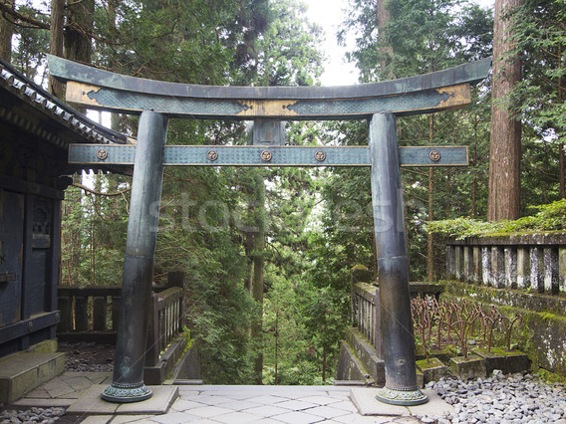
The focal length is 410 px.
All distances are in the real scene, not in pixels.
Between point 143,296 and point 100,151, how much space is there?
5.87 feet

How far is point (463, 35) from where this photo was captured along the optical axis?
11.0m

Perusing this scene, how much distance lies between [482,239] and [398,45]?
26.4 ft

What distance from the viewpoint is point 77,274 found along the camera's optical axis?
12.6 metres

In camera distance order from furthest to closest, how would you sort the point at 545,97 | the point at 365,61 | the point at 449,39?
the point at 365,61, the point at 449,39, the point at 545,97

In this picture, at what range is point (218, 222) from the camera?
35.0ft

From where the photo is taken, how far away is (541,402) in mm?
3707

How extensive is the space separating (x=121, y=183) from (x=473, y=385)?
10806 mm

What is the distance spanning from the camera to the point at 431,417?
3.58m

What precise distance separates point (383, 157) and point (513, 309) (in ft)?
8.36

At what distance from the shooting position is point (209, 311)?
9854 millimetres

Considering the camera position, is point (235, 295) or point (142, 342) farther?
point (235, 295)

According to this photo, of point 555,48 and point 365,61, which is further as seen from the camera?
point 365,61

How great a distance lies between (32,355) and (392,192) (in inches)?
189

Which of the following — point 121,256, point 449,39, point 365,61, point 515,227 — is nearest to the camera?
point 515,227

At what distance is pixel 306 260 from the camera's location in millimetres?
17038

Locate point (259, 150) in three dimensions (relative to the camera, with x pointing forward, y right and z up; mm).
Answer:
(4855, -277, 728)

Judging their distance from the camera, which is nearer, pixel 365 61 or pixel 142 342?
pixel 142 342

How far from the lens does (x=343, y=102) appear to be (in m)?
4.84

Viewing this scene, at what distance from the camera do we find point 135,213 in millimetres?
4489

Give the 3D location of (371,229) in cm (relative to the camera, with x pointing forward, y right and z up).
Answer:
(1071, 232, -46)

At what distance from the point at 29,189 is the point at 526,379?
6.48 metres

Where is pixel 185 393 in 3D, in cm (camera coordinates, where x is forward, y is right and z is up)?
(461, -109, -205)
